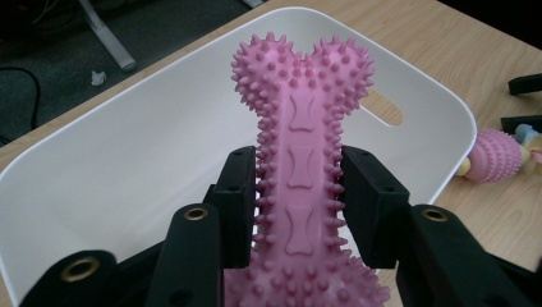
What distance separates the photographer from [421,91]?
7.77 inches

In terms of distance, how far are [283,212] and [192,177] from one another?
22.9 centimetres

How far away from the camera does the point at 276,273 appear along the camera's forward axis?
0.074 m

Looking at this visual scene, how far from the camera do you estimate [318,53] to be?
94mm

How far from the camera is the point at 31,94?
1266 mm

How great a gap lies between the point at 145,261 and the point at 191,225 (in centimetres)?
1.4

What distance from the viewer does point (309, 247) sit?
75 millimetres

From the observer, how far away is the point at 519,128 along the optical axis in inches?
12.32

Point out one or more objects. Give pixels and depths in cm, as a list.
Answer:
- pink spiky bone toy [301,159]: 8.4 cm
- ball toy [496,156]: 27.0 cm

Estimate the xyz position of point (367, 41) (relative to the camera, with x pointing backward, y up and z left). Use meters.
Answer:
(-0.210, 0.085, -0.073)

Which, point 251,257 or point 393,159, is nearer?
point 251,257

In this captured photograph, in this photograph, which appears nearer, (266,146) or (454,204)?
(266,146)

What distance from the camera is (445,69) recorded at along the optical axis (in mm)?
401

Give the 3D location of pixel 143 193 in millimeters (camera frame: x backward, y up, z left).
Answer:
(-254, -37, 117)

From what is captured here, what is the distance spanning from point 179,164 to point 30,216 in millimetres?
119

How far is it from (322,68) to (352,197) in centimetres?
4.3

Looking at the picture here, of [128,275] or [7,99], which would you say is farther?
[7,99]

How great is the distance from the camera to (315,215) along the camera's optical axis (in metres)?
0.079
